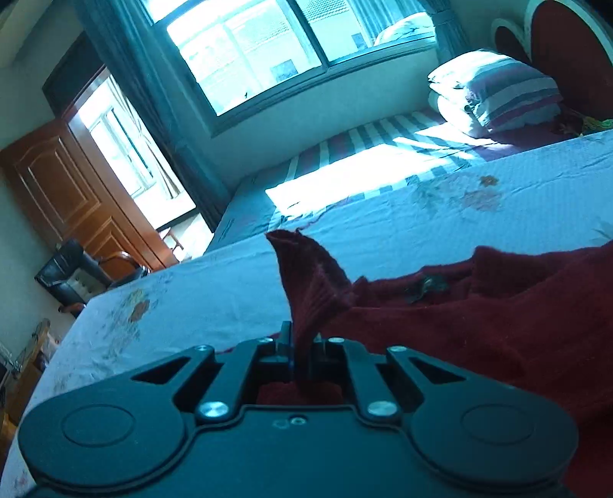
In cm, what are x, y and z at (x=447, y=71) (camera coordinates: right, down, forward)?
(71.3, -92.3, 102.0)

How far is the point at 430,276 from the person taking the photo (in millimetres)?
241

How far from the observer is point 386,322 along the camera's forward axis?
20.1cm

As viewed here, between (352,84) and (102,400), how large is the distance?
180.2 centimetres

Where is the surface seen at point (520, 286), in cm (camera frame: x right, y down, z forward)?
(18.0, 2.0, 18.1)

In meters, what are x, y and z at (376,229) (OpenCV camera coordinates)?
(0.097, -0.040, 0.351)

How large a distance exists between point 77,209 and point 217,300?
6.965 feet

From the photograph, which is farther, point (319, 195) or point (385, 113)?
point (385, 113)

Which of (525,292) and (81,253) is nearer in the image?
(525,292)

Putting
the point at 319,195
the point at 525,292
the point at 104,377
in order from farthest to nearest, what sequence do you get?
the point at 319,195 → the point at 104,377 → the point at 525,292

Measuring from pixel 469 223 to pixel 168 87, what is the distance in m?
1.919

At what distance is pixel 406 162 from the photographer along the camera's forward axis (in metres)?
1.008

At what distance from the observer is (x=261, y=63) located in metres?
1.516

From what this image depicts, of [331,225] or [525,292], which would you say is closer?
[525,292]

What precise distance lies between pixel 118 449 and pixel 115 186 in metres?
2.683

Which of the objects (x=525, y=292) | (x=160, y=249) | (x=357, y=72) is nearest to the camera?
(x=525, y=292)

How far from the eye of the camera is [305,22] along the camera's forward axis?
4.113 feet

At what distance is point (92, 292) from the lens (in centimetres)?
153.2

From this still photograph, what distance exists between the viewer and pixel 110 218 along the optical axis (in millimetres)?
1978

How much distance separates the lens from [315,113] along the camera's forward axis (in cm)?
157.2

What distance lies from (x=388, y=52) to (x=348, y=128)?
57.2cm

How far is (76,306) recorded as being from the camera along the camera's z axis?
4.284 feet

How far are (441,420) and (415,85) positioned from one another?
184.7cm
